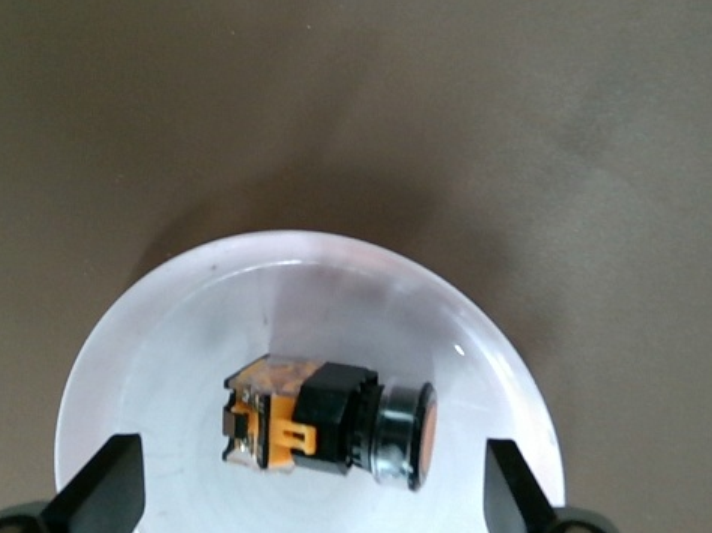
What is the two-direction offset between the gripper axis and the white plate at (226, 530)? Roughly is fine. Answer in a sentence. Move 41 millimetres left and 63 millimetres down.
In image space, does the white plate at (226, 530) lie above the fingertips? No.
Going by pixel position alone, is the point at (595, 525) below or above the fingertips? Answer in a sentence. In the picture, the point at (595, 525) is below the fingertips.
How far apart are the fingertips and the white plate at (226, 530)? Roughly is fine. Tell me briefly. approx 96 millimetres
